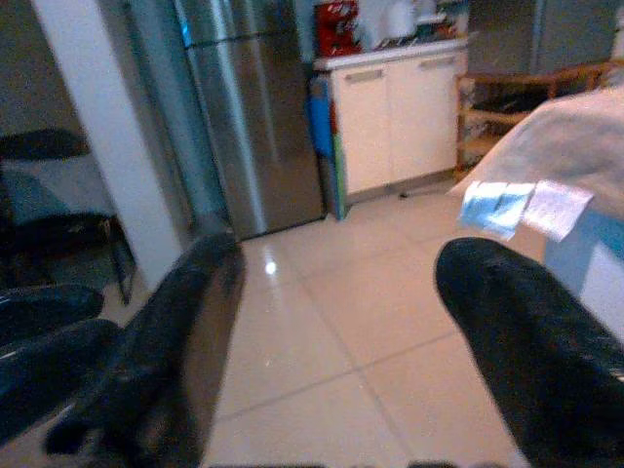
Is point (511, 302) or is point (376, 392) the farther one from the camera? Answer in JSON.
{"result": "point (376, 392)"}
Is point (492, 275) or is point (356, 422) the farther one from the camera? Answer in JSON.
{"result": "point (356, 422)"}
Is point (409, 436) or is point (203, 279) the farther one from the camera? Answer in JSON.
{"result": "point (409, 436)"}
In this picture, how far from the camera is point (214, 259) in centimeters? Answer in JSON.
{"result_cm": 8.4}
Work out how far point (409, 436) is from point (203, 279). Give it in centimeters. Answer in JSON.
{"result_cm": 93.2}
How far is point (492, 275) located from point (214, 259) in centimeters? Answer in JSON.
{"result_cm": 5.8}
